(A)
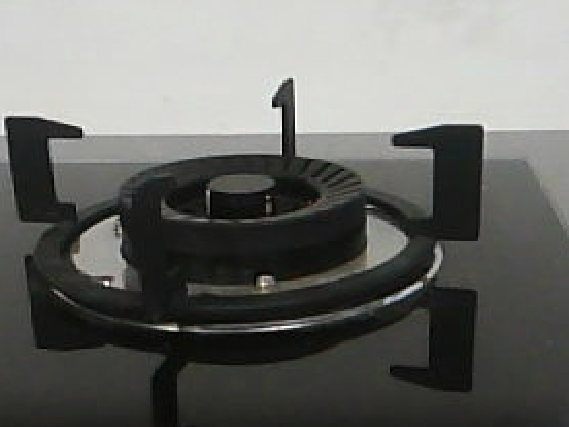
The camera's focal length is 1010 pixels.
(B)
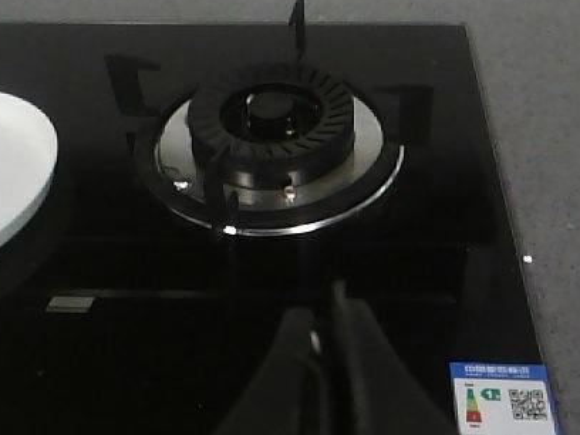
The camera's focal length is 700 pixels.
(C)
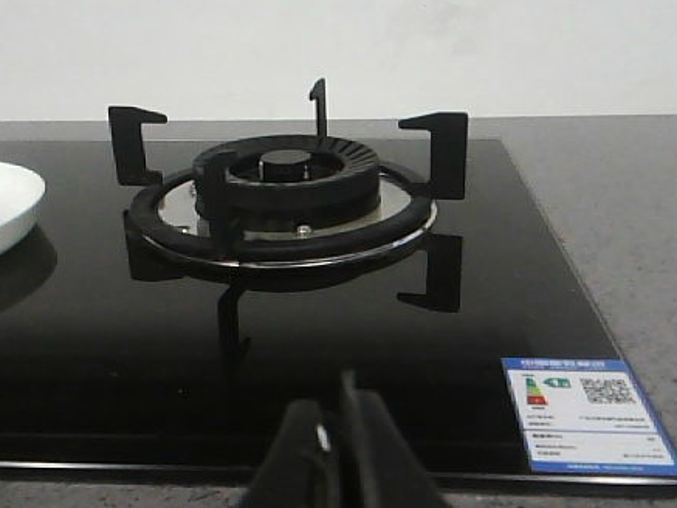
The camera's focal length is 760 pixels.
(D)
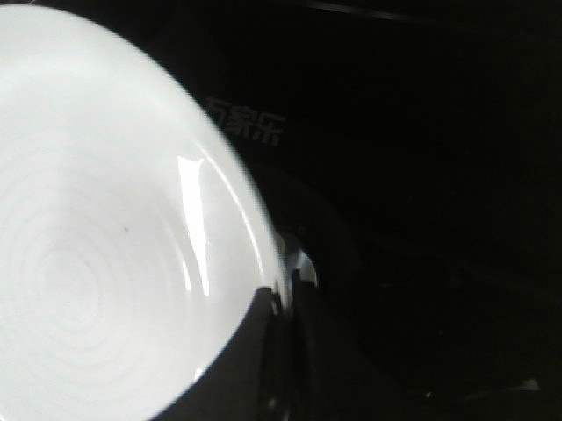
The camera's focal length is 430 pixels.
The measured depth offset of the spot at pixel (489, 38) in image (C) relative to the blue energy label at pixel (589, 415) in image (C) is 42 cm.
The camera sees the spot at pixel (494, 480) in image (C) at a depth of 23 cm.
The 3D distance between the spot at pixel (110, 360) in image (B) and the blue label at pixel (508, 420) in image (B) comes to 19 cm.
